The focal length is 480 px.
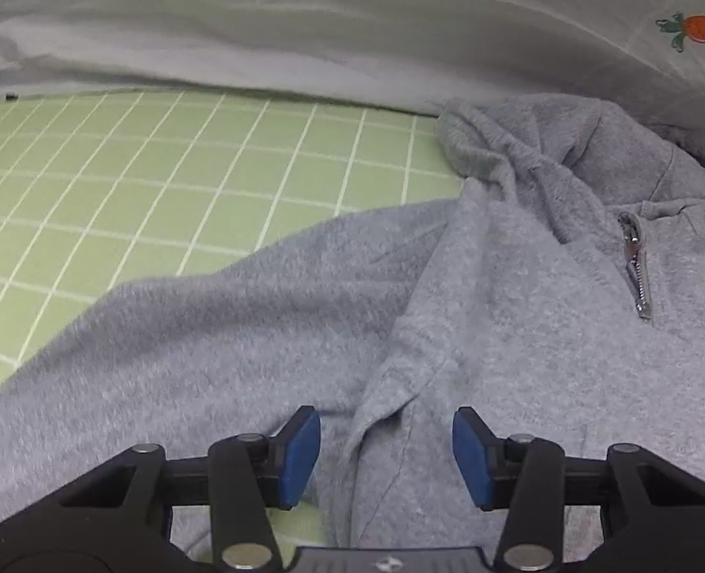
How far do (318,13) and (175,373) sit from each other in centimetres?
26.0

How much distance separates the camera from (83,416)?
19.0cm

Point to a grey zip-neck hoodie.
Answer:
[516, 301]

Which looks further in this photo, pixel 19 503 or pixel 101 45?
pixel 101 45

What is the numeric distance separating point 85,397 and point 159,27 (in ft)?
0.971

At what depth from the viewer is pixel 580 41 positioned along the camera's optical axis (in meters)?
0.268

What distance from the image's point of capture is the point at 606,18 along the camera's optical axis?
246 millimetres

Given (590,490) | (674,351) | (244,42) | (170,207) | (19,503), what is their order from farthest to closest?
(244,42)
(170,207)
(674,351)
(19,503)
(590,490)

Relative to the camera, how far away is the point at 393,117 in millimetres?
344

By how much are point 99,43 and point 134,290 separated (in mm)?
283

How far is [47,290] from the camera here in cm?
23.3

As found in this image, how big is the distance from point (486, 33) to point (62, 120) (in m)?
0.342

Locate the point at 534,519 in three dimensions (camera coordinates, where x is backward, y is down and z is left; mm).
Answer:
(-66, 37, -29)

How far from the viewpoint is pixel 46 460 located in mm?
174

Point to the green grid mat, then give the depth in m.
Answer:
[165,198], 0.279 m

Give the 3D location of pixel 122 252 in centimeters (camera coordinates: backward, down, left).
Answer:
(-25.2, -2.1, 13.3)

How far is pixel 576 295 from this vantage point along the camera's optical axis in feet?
0.725

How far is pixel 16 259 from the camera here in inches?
9.64

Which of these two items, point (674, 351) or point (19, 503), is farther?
point (674, 351)
